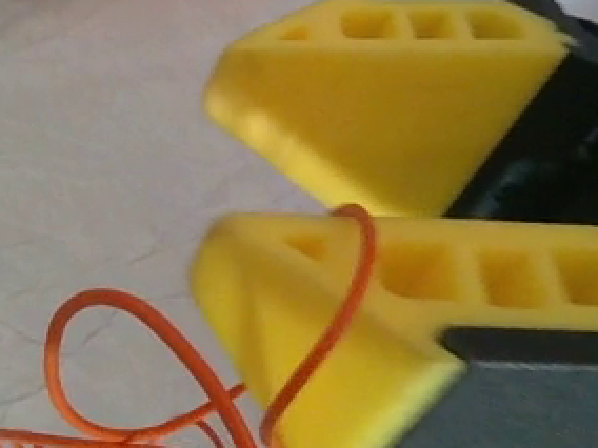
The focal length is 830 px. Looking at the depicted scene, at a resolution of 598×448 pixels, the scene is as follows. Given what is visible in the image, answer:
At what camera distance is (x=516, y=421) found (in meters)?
0.10

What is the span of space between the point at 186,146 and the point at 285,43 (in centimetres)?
22.8

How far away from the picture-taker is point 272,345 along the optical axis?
10.8cm

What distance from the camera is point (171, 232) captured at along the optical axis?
0.34 metres

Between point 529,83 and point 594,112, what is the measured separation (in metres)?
0.01

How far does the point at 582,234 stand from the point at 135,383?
22.0 cm

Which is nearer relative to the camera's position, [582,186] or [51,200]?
[582,186]

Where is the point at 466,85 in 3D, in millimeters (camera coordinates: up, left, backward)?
(25, -30, -150)

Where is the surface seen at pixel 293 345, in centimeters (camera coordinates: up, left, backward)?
(-1.6, 0.1, -10.6)

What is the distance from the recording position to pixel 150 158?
351 millimetres

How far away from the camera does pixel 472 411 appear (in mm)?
99

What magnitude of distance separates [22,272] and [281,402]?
0.667 ft

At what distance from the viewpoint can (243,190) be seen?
379 mm

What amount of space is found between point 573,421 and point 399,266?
1.15 inches

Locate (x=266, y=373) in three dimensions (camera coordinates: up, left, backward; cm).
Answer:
(-2.0, 0.4, -11.1)

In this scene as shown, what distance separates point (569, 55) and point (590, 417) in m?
0.07

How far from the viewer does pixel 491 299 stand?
0.360ft

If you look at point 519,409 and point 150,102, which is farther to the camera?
point 150,102

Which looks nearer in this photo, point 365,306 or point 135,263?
point 365,306

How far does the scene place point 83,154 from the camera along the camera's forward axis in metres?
0.33

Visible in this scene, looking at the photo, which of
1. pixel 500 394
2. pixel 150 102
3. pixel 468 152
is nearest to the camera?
pixel 500 394

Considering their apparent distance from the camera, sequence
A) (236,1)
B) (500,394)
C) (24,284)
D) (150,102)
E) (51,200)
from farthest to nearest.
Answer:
(236,1), (150,102), (51,200), (24,284), (500,394)

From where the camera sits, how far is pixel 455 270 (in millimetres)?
105
